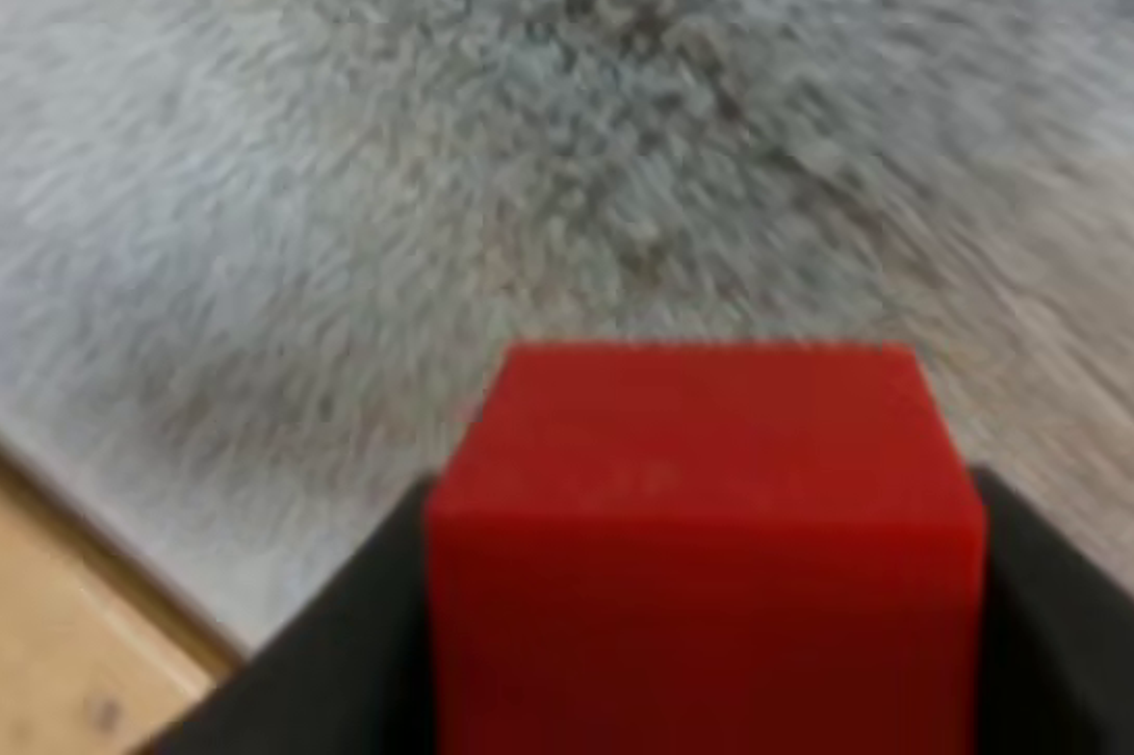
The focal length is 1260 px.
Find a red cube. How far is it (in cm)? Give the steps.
Position in the image: (702, 548)
Edge pixels: (429, 550), (983, 550)
Apparent size = 983 − 429 = 554 px
Real size ≈ 4.1 cm
Distance = focal length × real size / apparent size = 1260 × 4.1 / 554 = 9.3 cm
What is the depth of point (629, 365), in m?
0.122
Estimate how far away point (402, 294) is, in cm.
16.6
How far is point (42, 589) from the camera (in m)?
0.178
